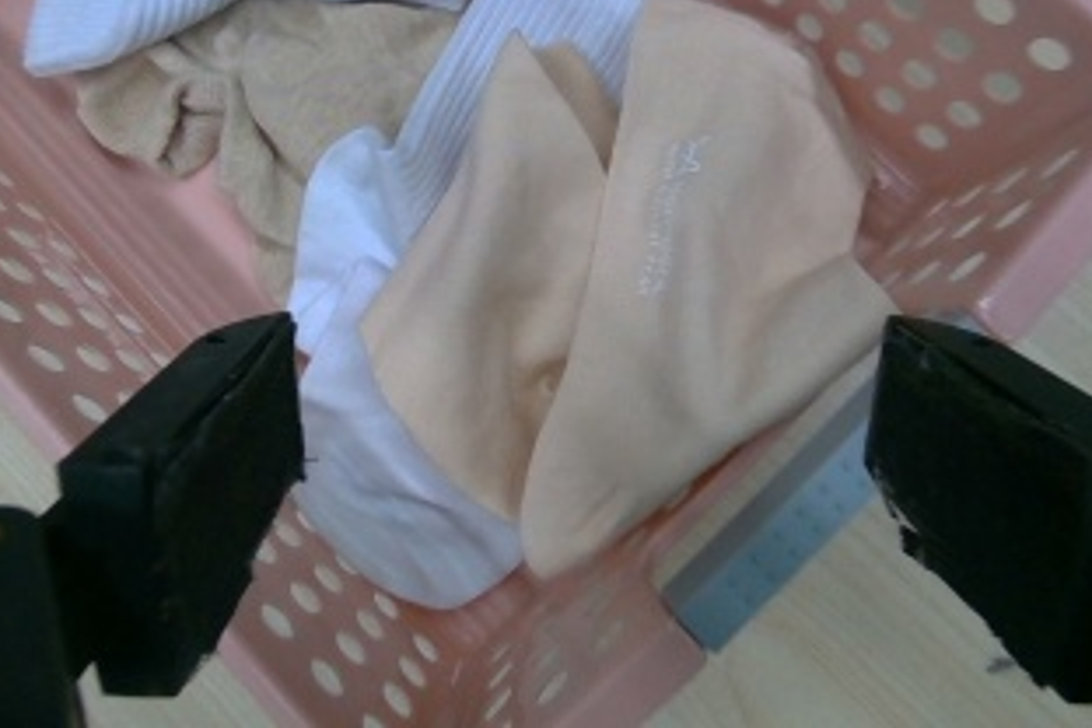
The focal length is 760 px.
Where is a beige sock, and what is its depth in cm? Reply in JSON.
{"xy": [470, 320], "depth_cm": 18.5}
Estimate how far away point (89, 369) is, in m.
0.174
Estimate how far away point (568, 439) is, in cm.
18.0
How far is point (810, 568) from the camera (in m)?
0.218
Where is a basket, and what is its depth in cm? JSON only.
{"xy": [71, 260], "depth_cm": 21.5}
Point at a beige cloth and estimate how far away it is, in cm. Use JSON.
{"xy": [733, 306], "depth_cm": 17.8}
